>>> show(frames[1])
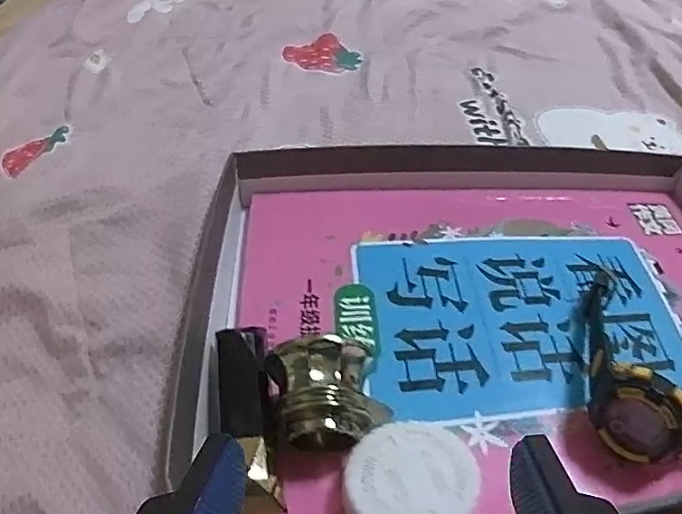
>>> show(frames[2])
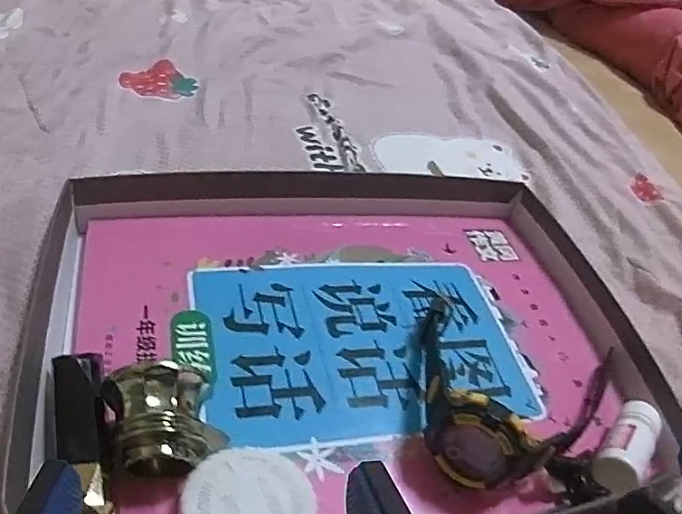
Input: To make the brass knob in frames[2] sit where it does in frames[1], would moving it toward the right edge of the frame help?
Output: yes
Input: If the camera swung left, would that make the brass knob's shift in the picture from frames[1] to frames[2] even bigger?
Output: no
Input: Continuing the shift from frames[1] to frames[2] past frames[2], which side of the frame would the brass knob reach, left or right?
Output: left
